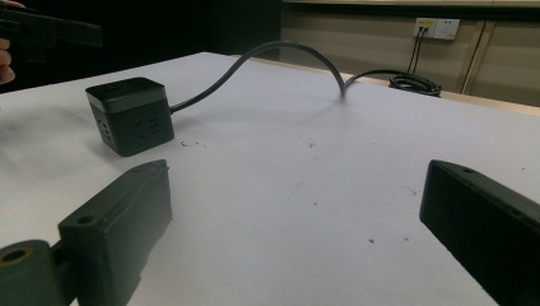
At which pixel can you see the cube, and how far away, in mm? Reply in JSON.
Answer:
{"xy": [131, 115], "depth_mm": 253}

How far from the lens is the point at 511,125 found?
0.298 meters

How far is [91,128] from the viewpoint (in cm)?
32.2

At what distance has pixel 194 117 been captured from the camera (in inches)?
13.40

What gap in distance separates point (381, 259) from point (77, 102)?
435mm

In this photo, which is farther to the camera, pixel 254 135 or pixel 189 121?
pixel 189 121

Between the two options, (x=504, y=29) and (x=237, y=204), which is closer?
(x=237, y=204)

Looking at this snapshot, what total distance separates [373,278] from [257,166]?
130 mm

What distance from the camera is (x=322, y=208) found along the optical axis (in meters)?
0.199

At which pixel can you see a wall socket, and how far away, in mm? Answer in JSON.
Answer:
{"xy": [437, 27], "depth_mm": 1206}

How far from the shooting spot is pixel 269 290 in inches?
5.77

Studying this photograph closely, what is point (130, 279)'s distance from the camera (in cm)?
6.2

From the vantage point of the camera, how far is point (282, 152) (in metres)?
0.266

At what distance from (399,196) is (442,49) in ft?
4.428

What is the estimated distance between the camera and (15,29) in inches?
9.02

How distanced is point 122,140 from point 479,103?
46.7 centimetres

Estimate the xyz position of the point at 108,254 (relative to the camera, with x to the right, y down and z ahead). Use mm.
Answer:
(-32, 20, 54)

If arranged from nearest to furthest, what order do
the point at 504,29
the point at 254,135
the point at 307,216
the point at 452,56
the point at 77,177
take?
the point at 307,216
the point at 77,177
the point at 254,135
the point at 504,29
the point at 452,56

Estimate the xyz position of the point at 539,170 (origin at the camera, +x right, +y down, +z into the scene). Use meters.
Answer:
(0.224, 0.015, 0.229)
